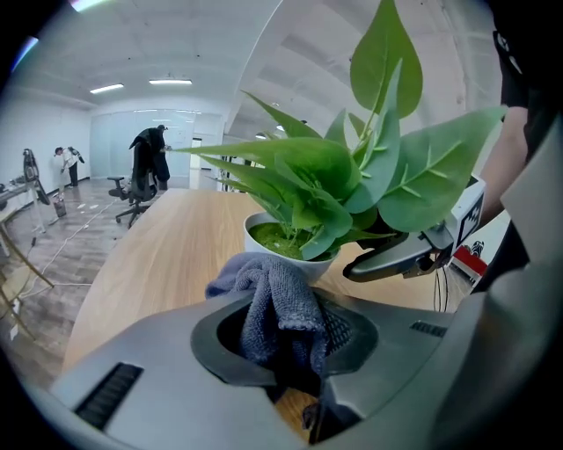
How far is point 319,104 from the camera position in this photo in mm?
3629

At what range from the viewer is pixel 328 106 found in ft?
12.00

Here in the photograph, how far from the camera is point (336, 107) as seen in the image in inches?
141.71

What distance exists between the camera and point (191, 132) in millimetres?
3416

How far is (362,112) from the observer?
11.204 ft

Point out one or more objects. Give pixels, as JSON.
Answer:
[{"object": "dark blue-grey cloth", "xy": [274, 303]}, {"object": "pot", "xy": [265, 242]}]
